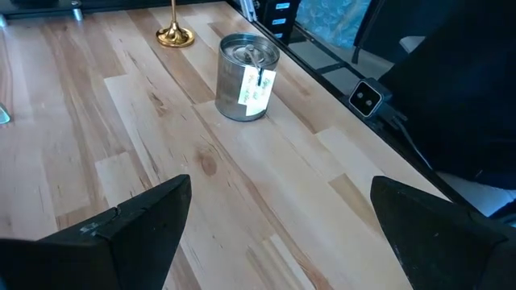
A ruler laid along the tin would read about 117 mm.
The tin appears at a camera distance of 309 mm.
